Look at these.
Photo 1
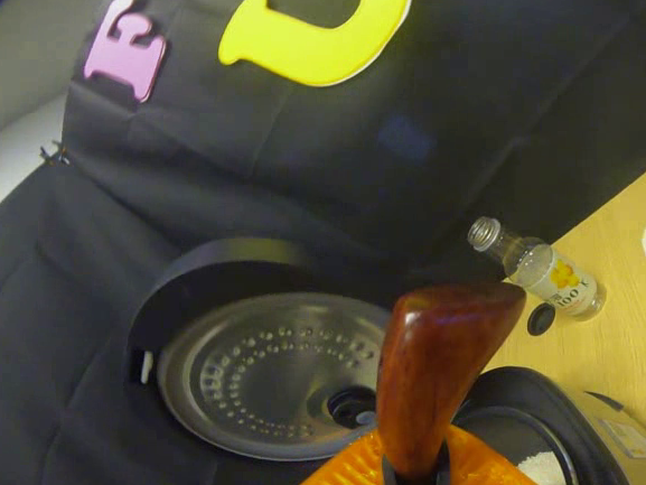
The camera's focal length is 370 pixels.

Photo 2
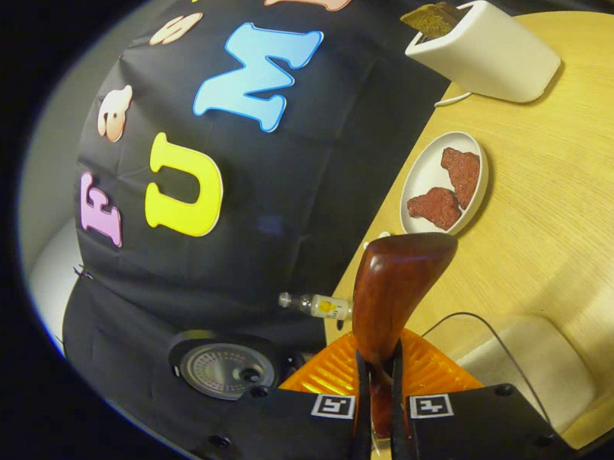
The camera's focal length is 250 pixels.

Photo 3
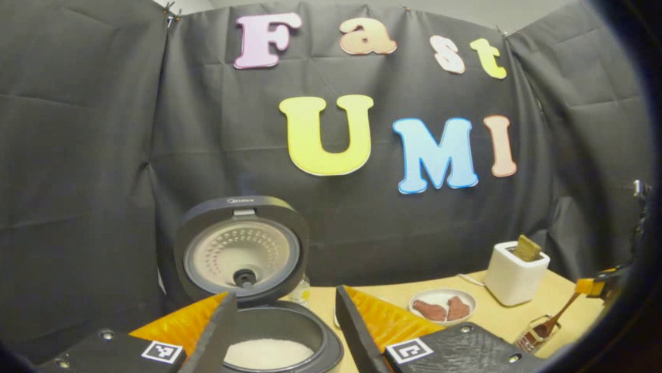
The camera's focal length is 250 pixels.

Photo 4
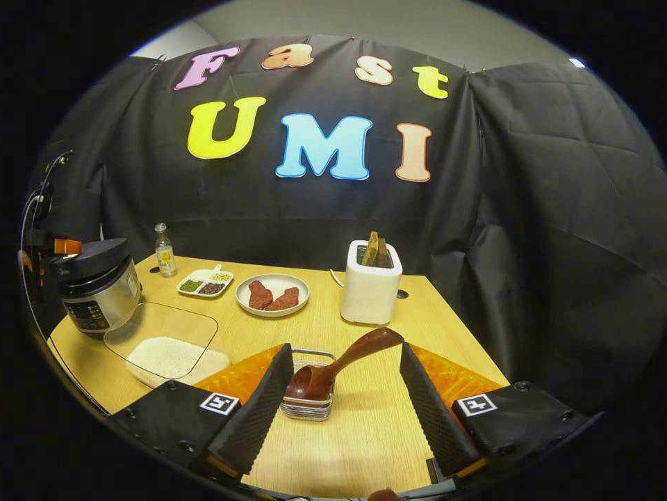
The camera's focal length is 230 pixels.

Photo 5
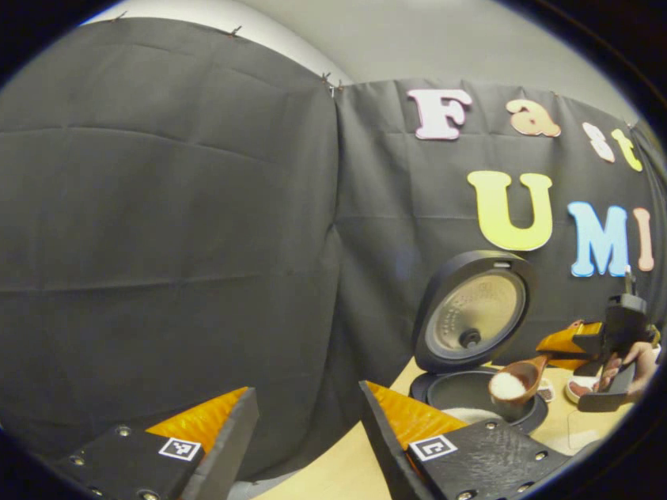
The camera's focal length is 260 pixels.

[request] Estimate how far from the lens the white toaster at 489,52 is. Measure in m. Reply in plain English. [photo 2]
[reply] Depth: 0.137 m.
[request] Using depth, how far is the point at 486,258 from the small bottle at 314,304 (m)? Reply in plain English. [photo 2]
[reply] The distance is about 0.414 m.
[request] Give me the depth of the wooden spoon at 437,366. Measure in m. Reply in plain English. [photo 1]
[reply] Around 0.075 m.
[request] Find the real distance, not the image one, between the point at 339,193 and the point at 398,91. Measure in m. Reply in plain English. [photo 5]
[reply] It comes to 0.677 m.
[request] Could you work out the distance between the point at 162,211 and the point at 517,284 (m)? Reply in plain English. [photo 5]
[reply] Best guess: 0.752 m.
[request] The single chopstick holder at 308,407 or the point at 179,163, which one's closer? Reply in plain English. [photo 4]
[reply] Looks like the single chopstick holder at 308,407.
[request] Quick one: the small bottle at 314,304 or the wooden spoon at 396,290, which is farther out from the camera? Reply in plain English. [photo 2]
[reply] The small bottle, I'd say.
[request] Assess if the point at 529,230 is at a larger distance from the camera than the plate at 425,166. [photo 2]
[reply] nope
